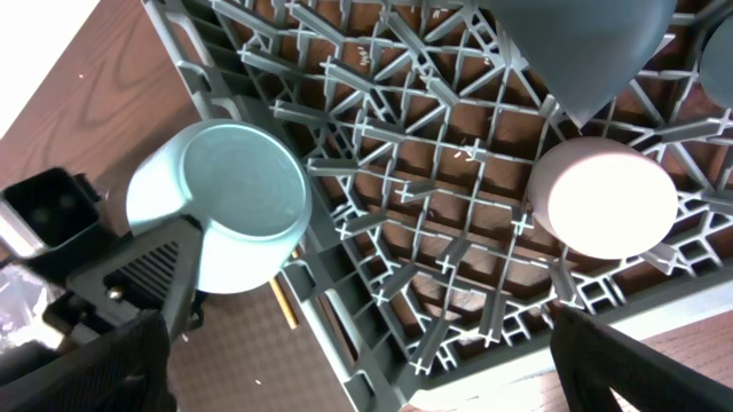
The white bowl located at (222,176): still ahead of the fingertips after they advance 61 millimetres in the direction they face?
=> yes
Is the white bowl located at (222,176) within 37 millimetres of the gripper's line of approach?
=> no
